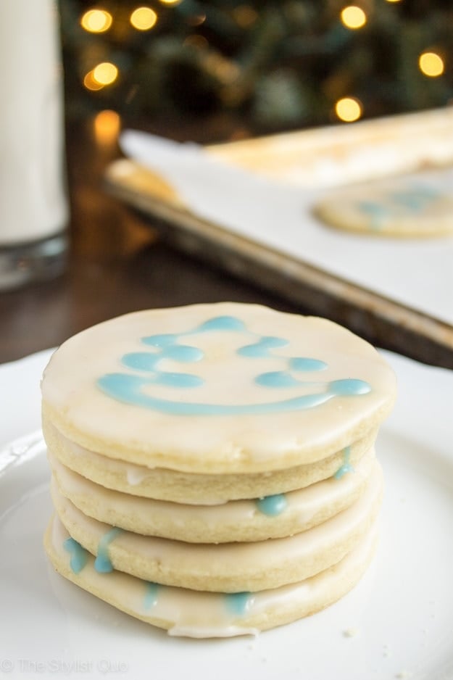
How long would the round cookie at [216, 389] be if I held it up to a ruler? A rough figure will do.
0.07 meters.
From where this photo was taken, how far away is the round cookie at [216, 389]? A rough figure will do.
0.29 meters.
